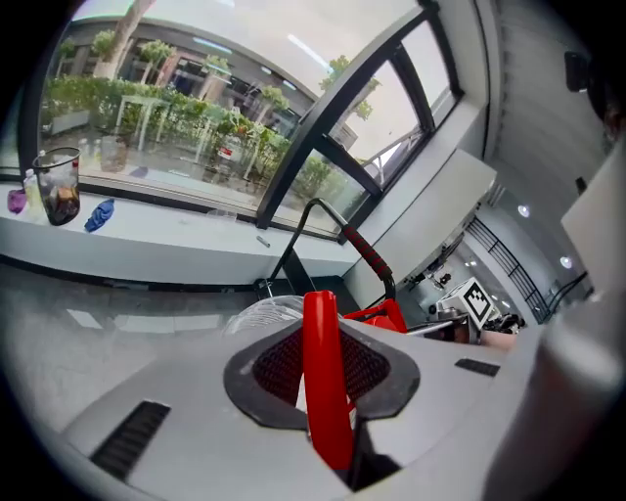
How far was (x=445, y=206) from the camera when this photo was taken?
0.923 meters

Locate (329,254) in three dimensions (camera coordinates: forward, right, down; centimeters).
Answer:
(125.5, 12.6, 4.4)

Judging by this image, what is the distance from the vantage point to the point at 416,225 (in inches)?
43.00

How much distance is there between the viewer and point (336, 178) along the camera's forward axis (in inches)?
44.15

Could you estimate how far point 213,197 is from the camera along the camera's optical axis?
768 mm

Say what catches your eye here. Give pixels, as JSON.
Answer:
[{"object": "red handle", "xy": [322, 372]}, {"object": "jug", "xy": [261, 313]}]

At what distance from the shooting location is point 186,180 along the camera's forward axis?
639mm

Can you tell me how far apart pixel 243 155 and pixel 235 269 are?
25.72 inches

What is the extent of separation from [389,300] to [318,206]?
3.683ft

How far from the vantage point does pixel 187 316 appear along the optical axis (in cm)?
61.4

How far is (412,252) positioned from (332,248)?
2.332 ft

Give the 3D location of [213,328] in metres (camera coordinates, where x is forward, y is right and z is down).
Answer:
(0.655, -0.544, 0.426)

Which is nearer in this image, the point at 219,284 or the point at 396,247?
the point at 219,284

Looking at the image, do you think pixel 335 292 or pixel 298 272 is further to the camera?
pixel 335 292

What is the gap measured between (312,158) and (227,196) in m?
0.608

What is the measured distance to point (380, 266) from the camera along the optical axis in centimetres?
34.5

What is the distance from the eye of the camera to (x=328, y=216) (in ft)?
4.588

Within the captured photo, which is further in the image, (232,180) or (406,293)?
(406,293)
